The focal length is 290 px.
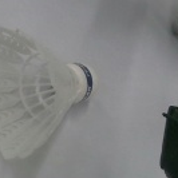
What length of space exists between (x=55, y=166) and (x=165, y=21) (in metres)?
0.207

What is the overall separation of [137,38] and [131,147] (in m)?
0.111

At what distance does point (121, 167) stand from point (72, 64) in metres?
0.074

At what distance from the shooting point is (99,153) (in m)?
0.190

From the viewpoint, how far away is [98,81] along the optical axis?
0.218 meters

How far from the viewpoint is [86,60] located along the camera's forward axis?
22.6 cm

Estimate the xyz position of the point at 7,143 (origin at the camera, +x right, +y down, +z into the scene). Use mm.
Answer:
(-46, 31, 157)

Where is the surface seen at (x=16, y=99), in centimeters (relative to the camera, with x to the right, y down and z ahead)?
(-4.5, 0.7, 17.6)

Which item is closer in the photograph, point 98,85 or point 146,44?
point 98,85

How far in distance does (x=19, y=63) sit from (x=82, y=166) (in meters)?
0.076

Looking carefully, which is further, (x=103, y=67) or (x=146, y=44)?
(x=146, y=44)

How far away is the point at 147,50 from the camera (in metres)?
0.275

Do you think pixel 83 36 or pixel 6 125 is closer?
pixel 6 125

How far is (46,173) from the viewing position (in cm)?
16.2

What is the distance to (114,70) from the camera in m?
0.238

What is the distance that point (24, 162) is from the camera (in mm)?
158

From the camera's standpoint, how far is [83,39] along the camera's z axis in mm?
237
